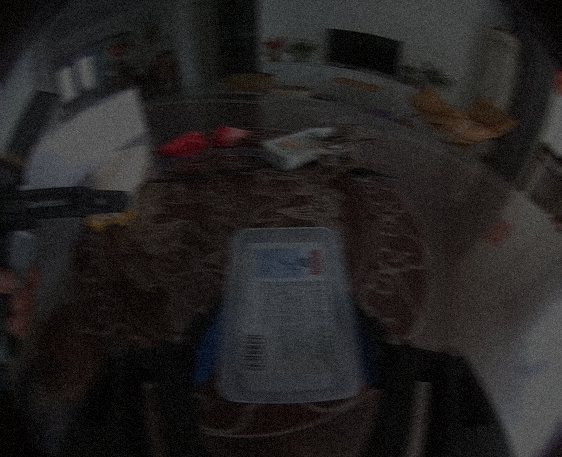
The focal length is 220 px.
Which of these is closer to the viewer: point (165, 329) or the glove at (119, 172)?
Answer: It's point (165, 329).
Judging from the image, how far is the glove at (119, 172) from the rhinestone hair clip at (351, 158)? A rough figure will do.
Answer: About 22 centimeters apart.
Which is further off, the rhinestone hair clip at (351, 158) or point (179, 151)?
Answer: Point (179, 151), by depth.
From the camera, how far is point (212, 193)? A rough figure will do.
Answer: The camera is 19 centimeters from point (212, 193).
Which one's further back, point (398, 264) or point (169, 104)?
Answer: Point (169, 104), by depth.
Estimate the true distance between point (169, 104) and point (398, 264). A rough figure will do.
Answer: About 66 centimeters apart.
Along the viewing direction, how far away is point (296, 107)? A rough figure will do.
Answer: It's 36 centimeters away.
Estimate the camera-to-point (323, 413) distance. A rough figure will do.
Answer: Looks like 9 centimeters.
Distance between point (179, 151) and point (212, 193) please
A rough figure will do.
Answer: It comes to 9 centimeters.
